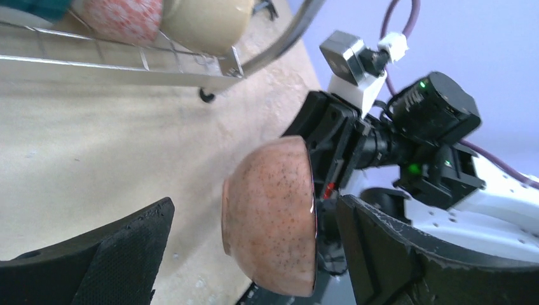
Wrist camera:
Q1. Which is closer to the hand's fingertips, the brown bowl near [268, 217] or the rack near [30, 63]?
a. the brown bowl
b. the rack
A1. a.

Q2. How far am I from the red patterned bowl near [124, 19], measured at the fingertips?
a. 0.034 m
b. 0.074 m
c. 0.348 m
d. 0.160 m
A2. d.

